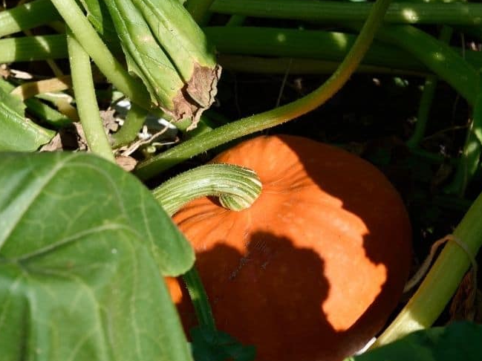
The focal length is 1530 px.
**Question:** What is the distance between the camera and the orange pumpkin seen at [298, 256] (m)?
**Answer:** approximately 1.52 meters

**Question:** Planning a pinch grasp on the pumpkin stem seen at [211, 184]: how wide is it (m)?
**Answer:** approximately 0.04 meters

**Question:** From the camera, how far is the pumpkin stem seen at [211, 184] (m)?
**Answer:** approximately 1.50 meters

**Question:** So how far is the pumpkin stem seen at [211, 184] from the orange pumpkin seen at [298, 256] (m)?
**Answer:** approximately 0.11 meters

